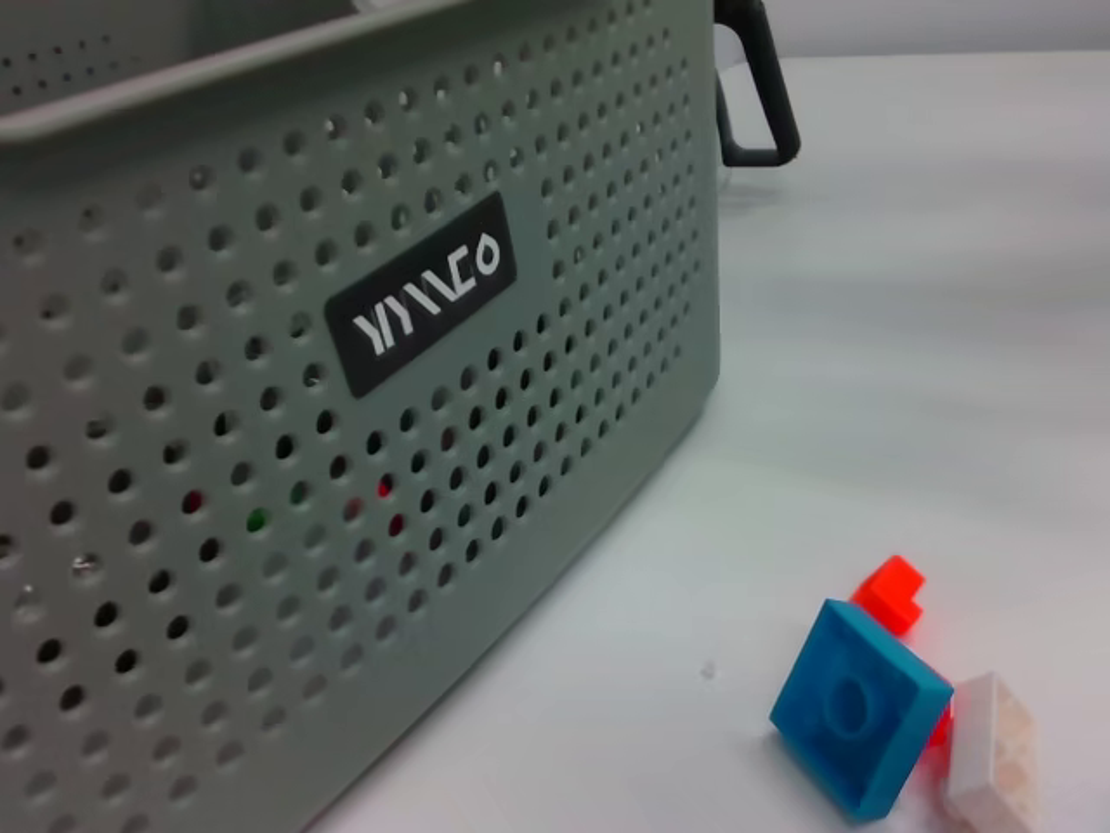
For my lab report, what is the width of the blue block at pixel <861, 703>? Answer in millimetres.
32mm
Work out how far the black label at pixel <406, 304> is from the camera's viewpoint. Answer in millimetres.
217mm
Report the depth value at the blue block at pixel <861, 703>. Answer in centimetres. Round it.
22cm
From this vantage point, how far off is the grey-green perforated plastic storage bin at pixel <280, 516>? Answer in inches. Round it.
8in
